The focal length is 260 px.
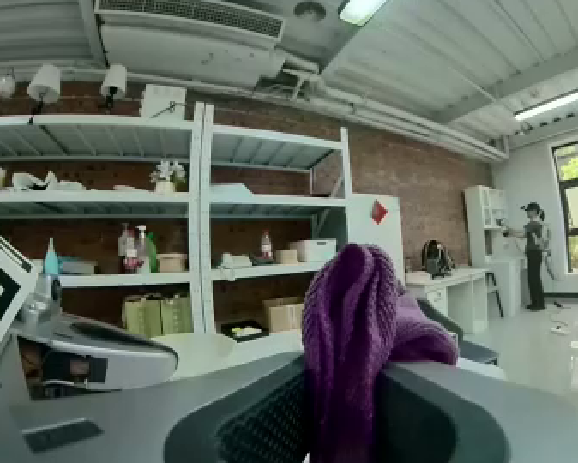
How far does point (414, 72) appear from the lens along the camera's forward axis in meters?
2.304

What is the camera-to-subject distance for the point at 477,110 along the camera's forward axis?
2511 millimetres

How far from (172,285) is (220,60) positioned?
165.9cm

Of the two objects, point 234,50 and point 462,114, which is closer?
point 234,50

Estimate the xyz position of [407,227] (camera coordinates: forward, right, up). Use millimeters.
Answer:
(2877, 1402, 48)

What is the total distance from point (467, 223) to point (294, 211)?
2.912 m

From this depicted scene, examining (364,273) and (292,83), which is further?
(292,83)

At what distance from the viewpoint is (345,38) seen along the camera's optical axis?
1803mm

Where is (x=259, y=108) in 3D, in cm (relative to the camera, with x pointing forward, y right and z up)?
(235.0, -30.3, 115.4)

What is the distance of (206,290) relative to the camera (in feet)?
4.588

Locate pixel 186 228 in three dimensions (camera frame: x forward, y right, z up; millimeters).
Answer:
(1968, -784, 18)

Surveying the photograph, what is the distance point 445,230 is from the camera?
10.292ft

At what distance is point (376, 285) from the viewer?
93 mm

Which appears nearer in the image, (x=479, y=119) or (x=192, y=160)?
(x=192, y=160)

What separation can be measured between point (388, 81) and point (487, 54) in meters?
1.104

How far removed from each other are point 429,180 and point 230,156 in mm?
2597

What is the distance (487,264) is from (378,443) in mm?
4051

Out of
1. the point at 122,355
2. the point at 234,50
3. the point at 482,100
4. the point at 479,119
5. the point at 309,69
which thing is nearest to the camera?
the point at 122,355

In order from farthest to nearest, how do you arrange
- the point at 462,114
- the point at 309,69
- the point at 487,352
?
the point at 462,114
the point at 309,69
the point at 487,352

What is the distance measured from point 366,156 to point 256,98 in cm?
133.4

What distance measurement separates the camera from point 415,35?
1.758 meters

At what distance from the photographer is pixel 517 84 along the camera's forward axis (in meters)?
1.971

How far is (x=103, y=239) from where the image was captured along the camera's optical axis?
1762mm
